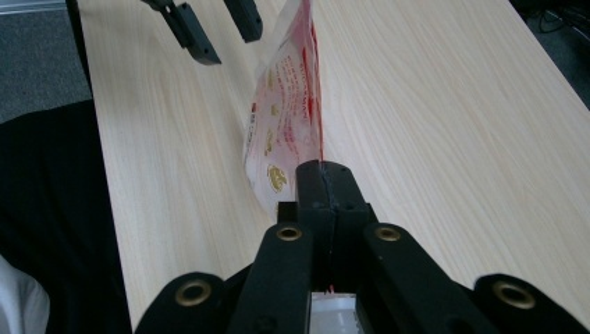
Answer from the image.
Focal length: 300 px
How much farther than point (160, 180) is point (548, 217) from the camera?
~51 millimetres

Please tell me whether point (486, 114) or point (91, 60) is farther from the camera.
Point (486, 114)

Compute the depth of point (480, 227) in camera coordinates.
~324 millimetres

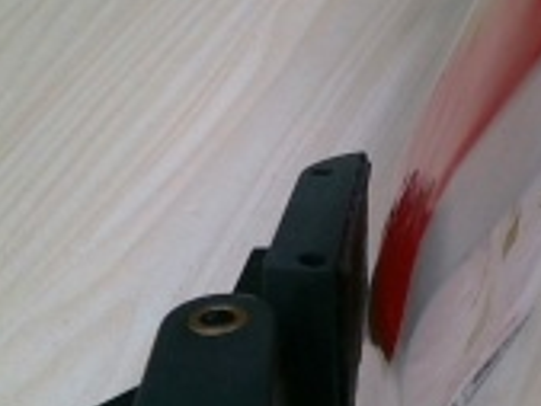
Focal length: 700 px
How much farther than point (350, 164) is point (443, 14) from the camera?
~200 millimetres

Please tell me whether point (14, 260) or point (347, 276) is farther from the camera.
Point (14, 260)

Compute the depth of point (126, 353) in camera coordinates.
~243 millimetres

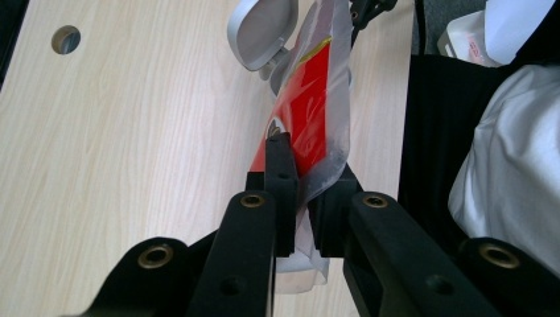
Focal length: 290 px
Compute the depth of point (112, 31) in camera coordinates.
~436 millimetres

